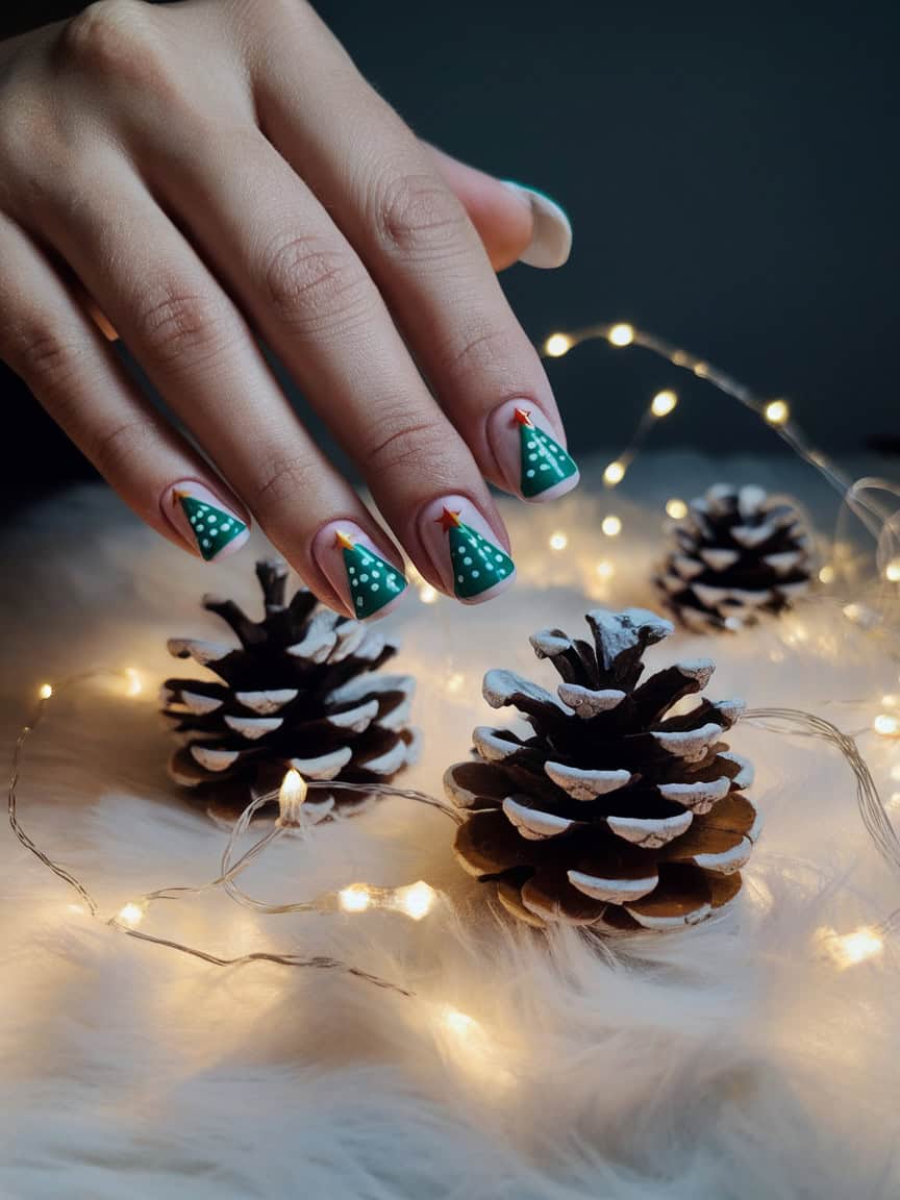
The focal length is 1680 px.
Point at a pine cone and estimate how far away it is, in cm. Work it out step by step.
Location: (607, 789)
Edge pixels: (589, 614), (626, 930)
Span in the image = √((626 − 589)² + (930 − 614)²) = 318 px
True span ≈ 5.6 cm
Distance = focal length × true span / span in the image = 1680 × 5.6 / 318 = 29.6 cm
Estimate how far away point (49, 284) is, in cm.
35.0
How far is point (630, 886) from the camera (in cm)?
28.1
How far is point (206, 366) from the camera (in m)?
0.333
